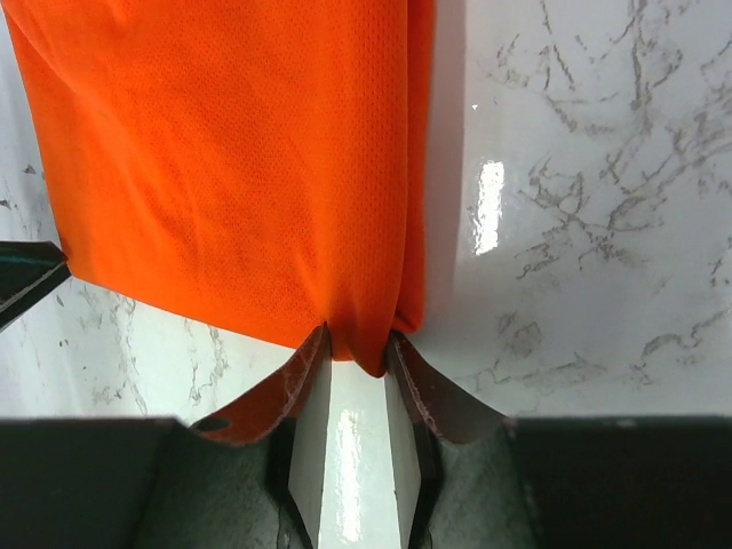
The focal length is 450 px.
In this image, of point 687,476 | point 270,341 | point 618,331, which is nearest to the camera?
point 687,476

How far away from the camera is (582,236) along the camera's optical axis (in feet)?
0.363

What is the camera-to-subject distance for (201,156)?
162mm

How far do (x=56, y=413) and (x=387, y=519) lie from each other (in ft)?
1.164

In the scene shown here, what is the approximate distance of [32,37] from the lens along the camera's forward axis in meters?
0.188

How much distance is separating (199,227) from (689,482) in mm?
169

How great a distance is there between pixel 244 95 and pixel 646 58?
0.113 m

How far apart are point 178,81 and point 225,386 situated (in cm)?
13.9

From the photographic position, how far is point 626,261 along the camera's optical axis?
10.6 centimetres

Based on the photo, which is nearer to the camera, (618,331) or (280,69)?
(618,331)

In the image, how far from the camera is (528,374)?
0.128 metres

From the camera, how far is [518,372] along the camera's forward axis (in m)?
0.130

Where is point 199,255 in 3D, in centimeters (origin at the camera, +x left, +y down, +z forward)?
(6.5, -0.8, 17.7)

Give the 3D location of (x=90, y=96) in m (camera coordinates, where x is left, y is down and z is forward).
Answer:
(0.111, -0.073, 0.179)

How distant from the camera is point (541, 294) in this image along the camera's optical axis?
12.0 cm

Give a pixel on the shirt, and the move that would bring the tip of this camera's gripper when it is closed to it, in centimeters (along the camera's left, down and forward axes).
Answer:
[229,172], offset (4.6, -5.7, 0.9)

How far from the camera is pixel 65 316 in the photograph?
31.7 cm

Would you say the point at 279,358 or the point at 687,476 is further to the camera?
the point at 279,358
